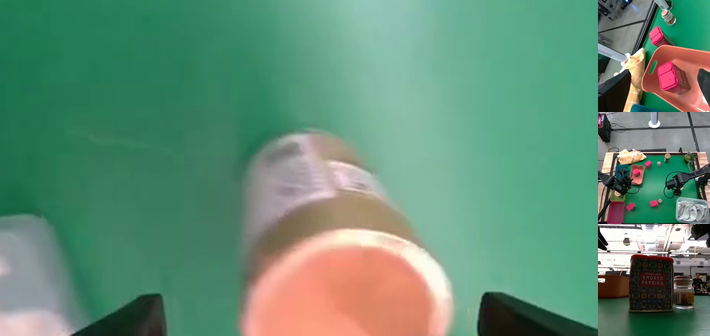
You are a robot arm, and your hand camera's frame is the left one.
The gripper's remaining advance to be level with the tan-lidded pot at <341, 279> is 1.2 inches.
